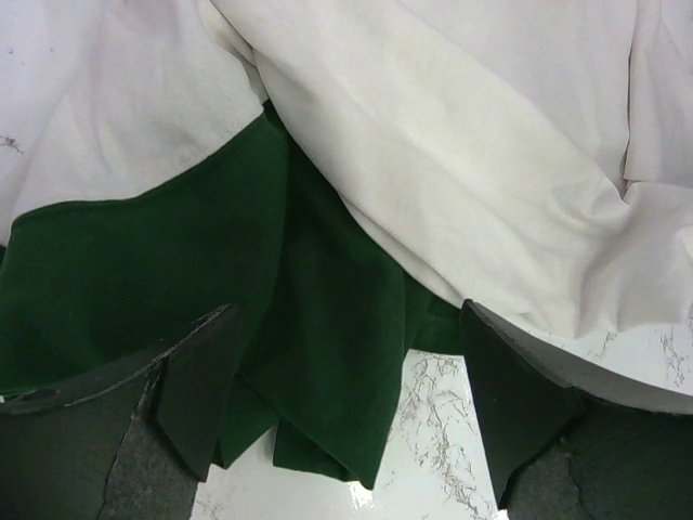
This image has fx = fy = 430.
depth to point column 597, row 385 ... 3.1 inches
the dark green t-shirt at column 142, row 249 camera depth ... 7.1 inches
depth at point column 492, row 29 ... 11.3 inches
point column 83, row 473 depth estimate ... 2.5 inches
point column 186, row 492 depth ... 4.0 inches
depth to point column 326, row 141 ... 7.7 inches
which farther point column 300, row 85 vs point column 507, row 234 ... point column 507, row 234
